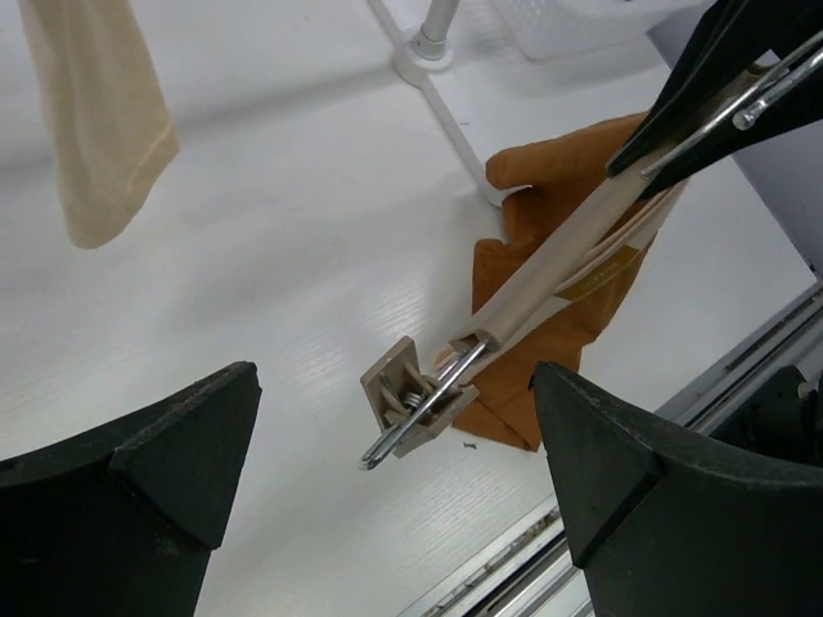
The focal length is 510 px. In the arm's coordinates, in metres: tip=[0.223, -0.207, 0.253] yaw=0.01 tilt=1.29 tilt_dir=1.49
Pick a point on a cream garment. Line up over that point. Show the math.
Cream garment: at (107, 118)
Spot straight below the gripper: (395, 370)
Offset right in the image ≈ -0.113 m
Offset up in the image ≈ 0.117 m
Image right, in the arm's axes = (cos(yaw), sin(yaw)) = (cos(0.01), sin(0.01)) = (1.000, 0.010)
Image up, in the arm's axes = (-sin(yaw), cos(yaw)) = (-0.010, 1.000)
Move = offset right × image right + offset up × image up = -0.113 × (1.000, 0.010) + 0.117 × (-0.010, 1.000) = (-0.114, 0.116) m
Goal = tip + move = (0.223, -0.207) + (-0.114, 0.116) = (0.109, -0.091) m
Distance to move = √((-0.114)² + 0.116²) = 0.163 m
Lined up before the move (within 0.02 m)? 0.163 ≥ 0.02, so no
